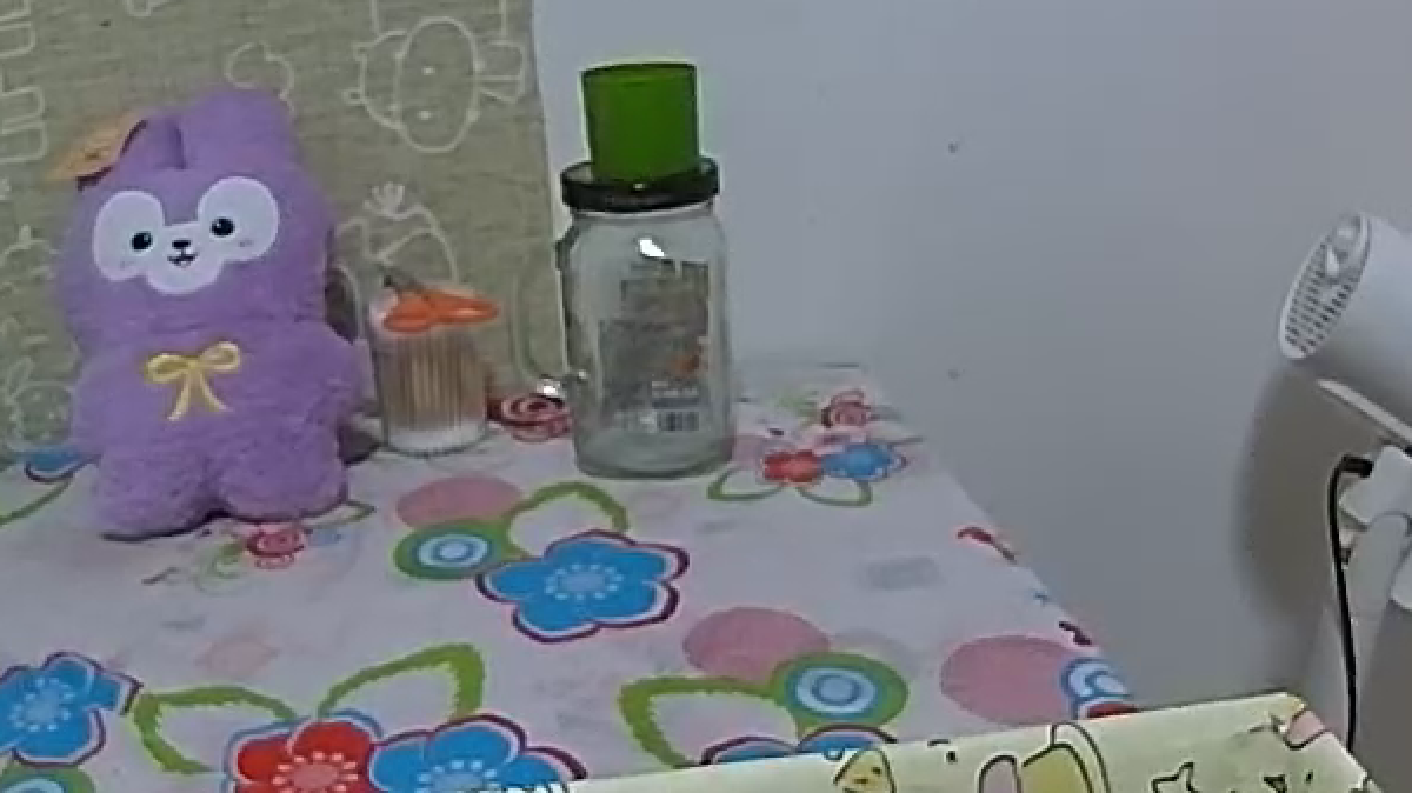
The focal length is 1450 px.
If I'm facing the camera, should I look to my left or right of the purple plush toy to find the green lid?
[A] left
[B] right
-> [A] left
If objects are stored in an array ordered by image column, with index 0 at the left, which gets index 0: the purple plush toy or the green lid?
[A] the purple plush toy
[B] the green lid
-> [A] the purple plush toy
